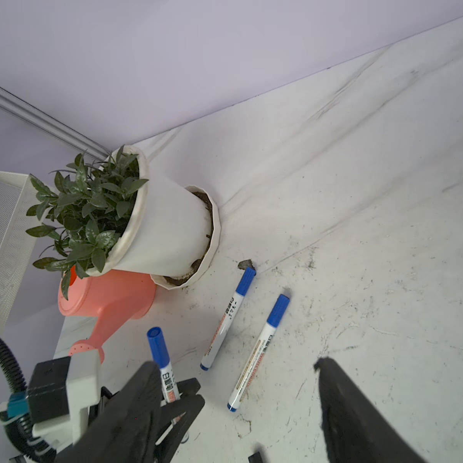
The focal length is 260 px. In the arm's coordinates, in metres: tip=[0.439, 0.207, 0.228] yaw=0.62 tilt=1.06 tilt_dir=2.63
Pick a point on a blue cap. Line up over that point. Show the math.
Blue cap: pixel (279, 307)
Where the gripper would land: (368, 366)
Gap right in the image: about -0.080 m
Gap up in the image: about 0.055 m
Image right, in the arm's axes = (cos(yaw), sin(yaw)) = (cos(0.62), sin(0.62)) = (0.814, 0.581)
Image up, in the arm's axes = (-sin(yaw), cos(yaw)) = (-0.581, 0.814)
Move = gap right * image right + gap up * image up = -0.080 * (0.814, 0.581) + 0.055 * (-0.581, 0.814) = (-0.097, -0.002) m
Target = tip + move = (0.439, 0.207) + (-0.097, -0.002) = (0.342, 0.205) m
Distance to move = sqrt((-0.097)^2 + (-0.002)^2) = 0.097 m
Already lined up (within 0.02 m)? 0.097 >= 0.02, so no
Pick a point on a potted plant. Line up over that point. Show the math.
Potted plant: pixel (133, 224)
Where the gripper would land: (368, 366)
Gap right in the image: about -0.181 m
Gap up in the image: about 0.128 m
Image right, in the arm's axes = (cos(yaw), sin(yaw)) = (cos(0.62), sin(0.62)) = (0.814, 0.581)
Image up, in the arm's axes = (-sin(yaw), cos(yaw)) = (-0.581, 0.814)
Move = gap right * image right + gap up * image up = -0.181 * (0.814, 0.581) + 0.128 * (-0.581, 0.814) = (-0.222, -0.001) m
Target = tip + move = (0.439, 0.207) + (-0.222, -0.001) = (0.217, 0.206) m
Distance to move = sqrt((-0.222)^2 + (-0.001)^2) = 0.222 m
Already lined up (within 0.02 m)? 0.222 >= 0.02, so no
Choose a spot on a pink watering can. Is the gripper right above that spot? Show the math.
Pink watering can: pixel (115, 296)
Where the gripper would land: (368, 366)
Gap right in the image: about -0.325 m
Gap up in the image: about 0.083 m
Image right, in the arm's axes = (cos(yaw), sin(yaw)) = (cos(0.62), sin(0.62)) = (0.814, 0.581)
Image up, in the arm's axes = (-sin(yaw), cos(yaw)) = (-0.581, 0.814)
Move = gap right * image right + gap up * image up = -0.325 * (0.814, 0.581) + 0.083 * (-0.581, 0.814) = (-0.313, -0.121) m
Target = tip + move = (0.439, 0.207) + (-0.313, -0.121) = (0.126, 0.086) m
Distance to move = sqrt((-0.313)^2 + (-0.121)^2) = 0.336 m
Lined up (within 0.02 m)? 0.336 >= 0.02, so no
